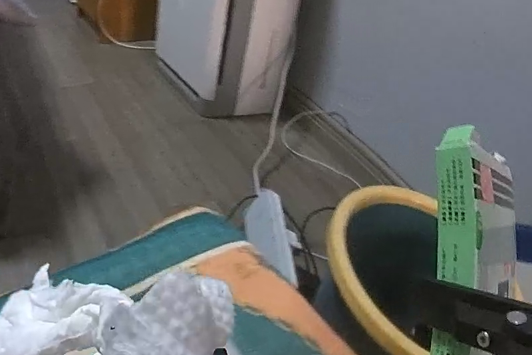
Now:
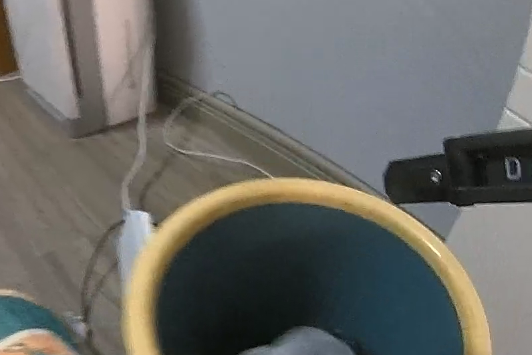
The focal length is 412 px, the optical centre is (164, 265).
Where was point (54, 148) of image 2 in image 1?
[185, 120]
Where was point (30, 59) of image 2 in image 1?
[174, 37]
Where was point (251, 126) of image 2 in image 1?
[358, 149]
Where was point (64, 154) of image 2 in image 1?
[195, 128]
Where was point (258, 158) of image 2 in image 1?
[358, 176]
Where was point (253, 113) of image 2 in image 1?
[362, 139]
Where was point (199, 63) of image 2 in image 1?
[324, 84]
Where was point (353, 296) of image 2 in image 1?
hidden
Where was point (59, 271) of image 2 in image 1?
hidden
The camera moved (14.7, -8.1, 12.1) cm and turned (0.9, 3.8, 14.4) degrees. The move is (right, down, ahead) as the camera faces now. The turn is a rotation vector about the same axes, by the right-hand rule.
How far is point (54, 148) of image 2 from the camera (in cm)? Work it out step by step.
Same point in image 1: (185, 120)
Lens distortion: too large to triangulate
Depth ≈ 89.6 cm
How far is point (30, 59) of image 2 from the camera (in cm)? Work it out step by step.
Same point in image 1: (174, 37)
Lens distortion: too large to triangulate
Depth ≈ 93.0 cm
